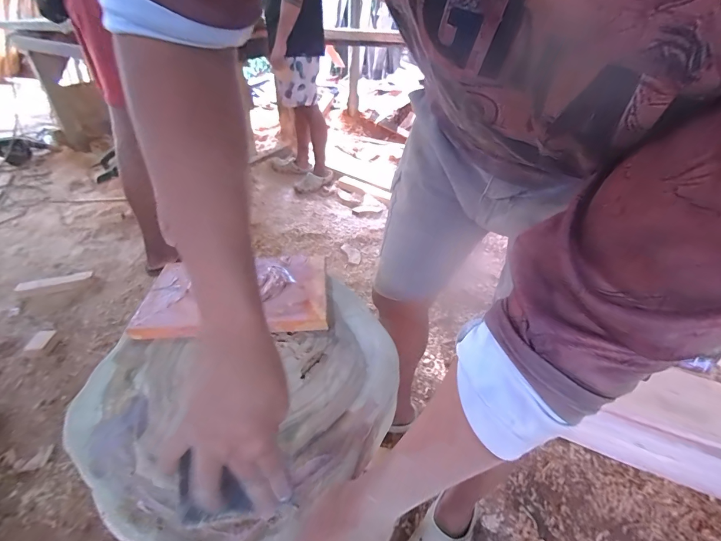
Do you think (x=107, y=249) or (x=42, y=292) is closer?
(x=42, y=292)

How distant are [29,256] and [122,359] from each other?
5.136 feet

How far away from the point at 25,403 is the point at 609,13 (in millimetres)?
1416

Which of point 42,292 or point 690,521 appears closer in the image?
point 690,521

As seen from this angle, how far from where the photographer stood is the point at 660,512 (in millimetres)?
840

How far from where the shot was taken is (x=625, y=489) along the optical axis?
2.889 ft

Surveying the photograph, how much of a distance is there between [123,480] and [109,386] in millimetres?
132

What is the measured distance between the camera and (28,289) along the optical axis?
1.298 meters

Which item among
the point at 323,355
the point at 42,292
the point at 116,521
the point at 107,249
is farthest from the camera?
the point at 107,249

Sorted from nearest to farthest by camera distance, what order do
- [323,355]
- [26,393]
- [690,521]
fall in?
[323,355] < [690,521] < [26,393]

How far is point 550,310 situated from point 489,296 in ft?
4.239

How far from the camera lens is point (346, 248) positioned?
1.637 metres

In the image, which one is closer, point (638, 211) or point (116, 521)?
point (638, 211)

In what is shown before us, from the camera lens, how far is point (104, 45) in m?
1.182

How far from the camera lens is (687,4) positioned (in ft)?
0.391

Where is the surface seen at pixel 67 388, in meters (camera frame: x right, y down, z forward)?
(-0.859, 0.344, 1.035)

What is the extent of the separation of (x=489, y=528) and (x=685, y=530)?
1.459 feet

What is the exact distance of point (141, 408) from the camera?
41.5 centimetres

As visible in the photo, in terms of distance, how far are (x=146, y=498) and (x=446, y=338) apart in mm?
1029

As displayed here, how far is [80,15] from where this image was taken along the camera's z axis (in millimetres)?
1122

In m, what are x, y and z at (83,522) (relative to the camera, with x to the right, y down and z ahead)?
(-0.623, 0.568, 0.796)

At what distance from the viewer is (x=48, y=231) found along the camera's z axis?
1.698 m

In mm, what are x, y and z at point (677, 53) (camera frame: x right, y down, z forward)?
(115, -79, 129)
